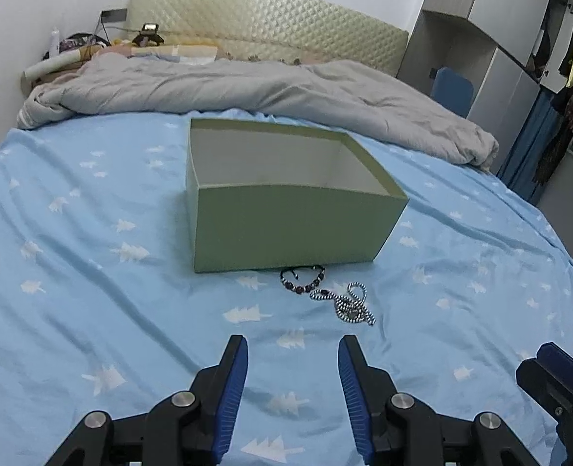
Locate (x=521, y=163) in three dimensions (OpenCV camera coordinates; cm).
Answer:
(191.4, -63.8, 187.0)

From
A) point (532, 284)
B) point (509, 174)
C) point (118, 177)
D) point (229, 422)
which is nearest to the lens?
point (229, 422)

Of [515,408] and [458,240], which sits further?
[458,240]

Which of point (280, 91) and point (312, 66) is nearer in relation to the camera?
point (280, 91)

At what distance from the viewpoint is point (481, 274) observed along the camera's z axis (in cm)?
43.6

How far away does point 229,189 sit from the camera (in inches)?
10.07

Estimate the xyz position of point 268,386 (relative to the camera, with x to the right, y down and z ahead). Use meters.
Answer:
(-0.016, 0.124, 0.223)

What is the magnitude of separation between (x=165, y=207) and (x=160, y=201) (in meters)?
0.017

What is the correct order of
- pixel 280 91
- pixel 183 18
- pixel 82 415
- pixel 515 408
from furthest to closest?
pixel 183 18
pixel 280 91
pixel 515 408
pixel 82 415

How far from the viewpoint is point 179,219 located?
0.370m

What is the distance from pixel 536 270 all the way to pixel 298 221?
1.986 feet

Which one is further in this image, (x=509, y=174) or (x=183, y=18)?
(x=509, y=174)

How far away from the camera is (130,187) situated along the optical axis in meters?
0.398

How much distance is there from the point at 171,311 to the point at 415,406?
0.245 m

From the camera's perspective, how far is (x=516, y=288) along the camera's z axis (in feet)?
1.433

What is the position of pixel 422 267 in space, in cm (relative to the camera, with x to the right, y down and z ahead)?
(19.5, 4.6, 40.0)

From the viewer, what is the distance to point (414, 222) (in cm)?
50.5

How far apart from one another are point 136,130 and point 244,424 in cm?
58.2

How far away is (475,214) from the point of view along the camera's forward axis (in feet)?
2.099

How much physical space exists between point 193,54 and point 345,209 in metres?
1.308

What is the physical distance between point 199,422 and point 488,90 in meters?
2.270

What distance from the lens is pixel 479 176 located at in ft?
2.942

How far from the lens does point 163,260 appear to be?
30.8 cm
